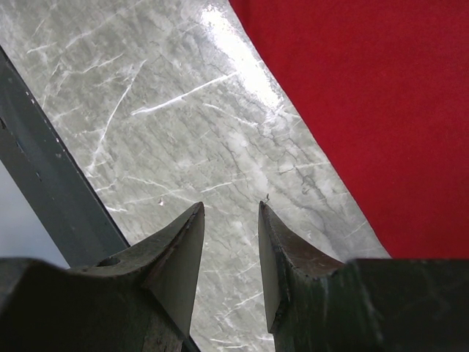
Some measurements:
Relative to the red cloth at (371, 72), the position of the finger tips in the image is lower.
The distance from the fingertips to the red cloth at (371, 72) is 11cm.
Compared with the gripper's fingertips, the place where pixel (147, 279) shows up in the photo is lower.
